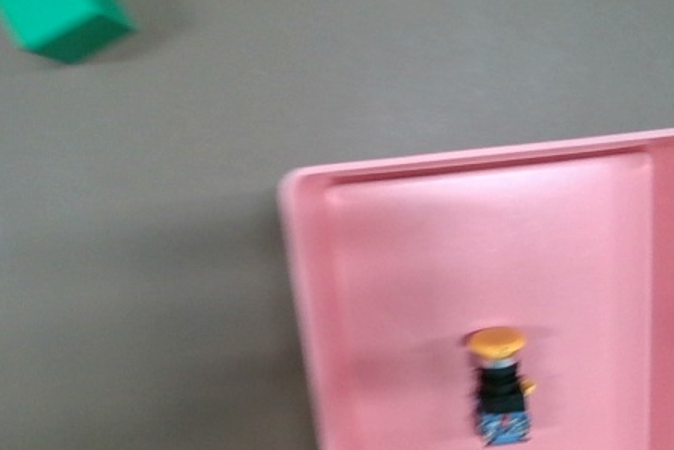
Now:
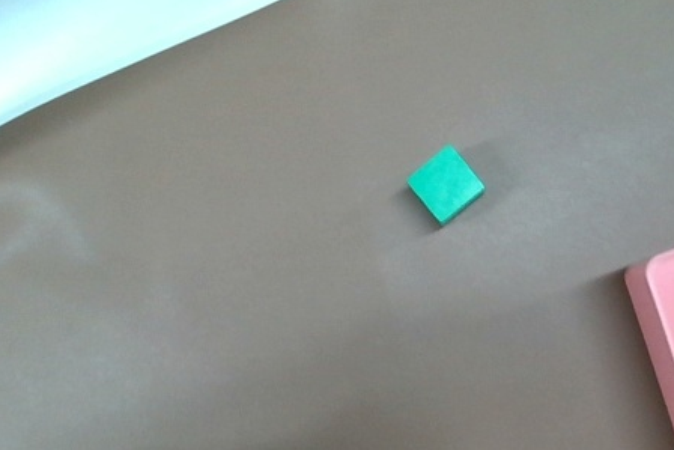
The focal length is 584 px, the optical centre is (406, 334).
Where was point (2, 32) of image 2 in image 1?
out of view
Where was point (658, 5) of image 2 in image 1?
out of view
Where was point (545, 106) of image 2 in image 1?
out of view
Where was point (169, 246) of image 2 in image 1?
out of view
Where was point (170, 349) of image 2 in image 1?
out of view
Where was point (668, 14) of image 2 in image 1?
out of view
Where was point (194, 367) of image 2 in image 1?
out of view
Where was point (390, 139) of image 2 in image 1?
out of view
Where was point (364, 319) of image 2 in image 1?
out of view
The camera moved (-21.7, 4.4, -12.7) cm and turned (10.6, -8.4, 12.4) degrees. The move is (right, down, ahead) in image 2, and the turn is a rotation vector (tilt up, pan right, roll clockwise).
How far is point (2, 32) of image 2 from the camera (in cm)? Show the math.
In image 1: out of view, so can't triangulate
Depth by eye ≈ 56.6 cm
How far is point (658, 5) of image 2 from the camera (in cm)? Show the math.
In image 1: out of view, so can't triangulate
Depth by eye ≈ 51.2 cm
